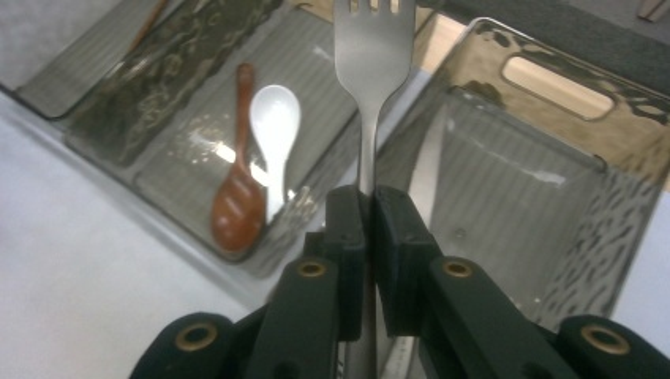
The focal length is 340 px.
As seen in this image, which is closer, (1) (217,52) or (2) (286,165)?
(2) (286,165)

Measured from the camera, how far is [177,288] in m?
0.261

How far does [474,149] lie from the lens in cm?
30.0

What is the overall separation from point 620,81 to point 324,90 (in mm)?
226

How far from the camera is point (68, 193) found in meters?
0.292

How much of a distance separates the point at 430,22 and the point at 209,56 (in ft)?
0.660

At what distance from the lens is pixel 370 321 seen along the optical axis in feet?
0.279

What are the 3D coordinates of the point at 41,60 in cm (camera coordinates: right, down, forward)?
(-28.8, -12.7, 33.6)

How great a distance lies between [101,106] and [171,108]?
6.8cm

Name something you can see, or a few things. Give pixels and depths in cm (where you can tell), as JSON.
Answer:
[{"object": "brown spoon", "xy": [236, 207], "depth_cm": 26.2}, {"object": "polished metal fork", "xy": [372, 71]}, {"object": "white spoon", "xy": [277, 119], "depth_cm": 29.3}, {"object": "clear bin", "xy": [160, 103]}]

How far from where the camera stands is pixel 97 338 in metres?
0.249

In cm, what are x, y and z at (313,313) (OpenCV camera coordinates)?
(-0.3, 1.9, 5.4)

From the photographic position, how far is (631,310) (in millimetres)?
250

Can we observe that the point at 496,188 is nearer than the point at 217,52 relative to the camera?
Yes

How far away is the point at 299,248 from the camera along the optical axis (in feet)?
0.881

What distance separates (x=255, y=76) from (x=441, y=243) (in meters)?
0.230

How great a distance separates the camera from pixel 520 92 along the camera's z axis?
29.2 centimetres
